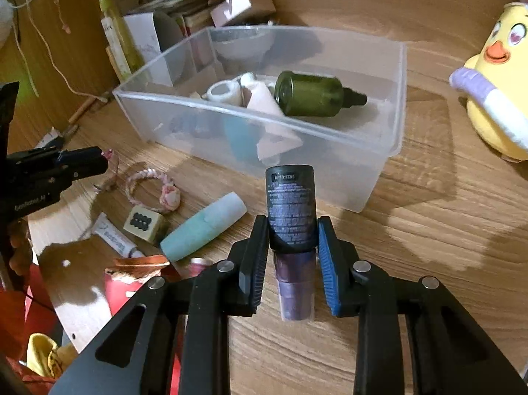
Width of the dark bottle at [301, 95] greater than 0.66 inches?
Yes.
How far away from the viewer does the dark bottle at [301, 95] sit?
19.1 centimeters.
